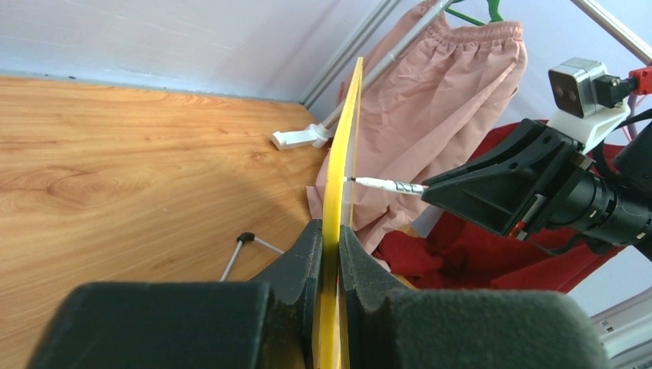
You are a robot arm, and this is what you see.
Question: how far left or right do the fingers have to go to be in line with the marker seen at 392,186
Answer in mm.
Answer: It's 54 mm to the right.

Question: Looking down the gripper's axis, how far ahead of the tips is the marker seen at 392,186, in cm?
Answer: 11.8 cm ahead.

